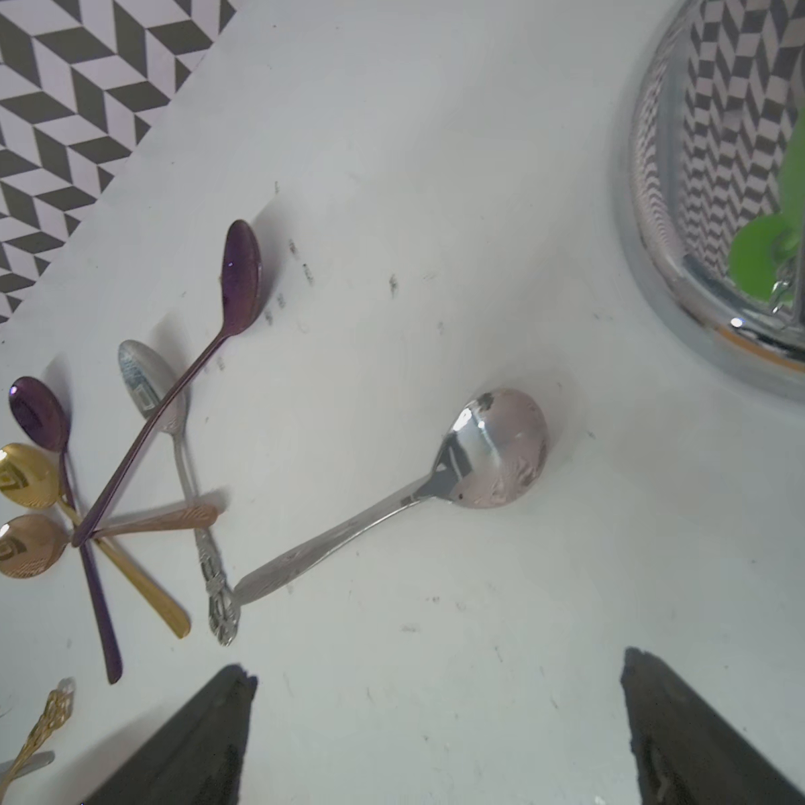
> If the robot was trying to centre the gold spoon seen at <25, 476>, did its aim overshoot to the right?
Yes
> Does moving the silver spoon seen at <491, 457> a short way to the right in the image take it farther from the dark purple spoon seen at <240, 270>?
Yes
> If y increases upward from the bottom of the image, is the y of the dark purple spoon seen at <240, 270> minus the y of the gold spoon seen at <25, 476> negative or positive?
Positive
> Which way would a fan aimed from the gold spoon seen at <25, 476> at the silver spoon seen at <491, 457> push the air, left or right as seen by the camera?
Right
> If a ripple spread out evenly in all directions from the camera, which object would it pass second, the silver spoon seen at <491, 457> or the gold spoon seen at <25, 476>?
The gold spoon
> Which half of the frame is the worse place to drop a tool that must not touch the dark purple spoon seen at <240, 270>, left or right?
Left
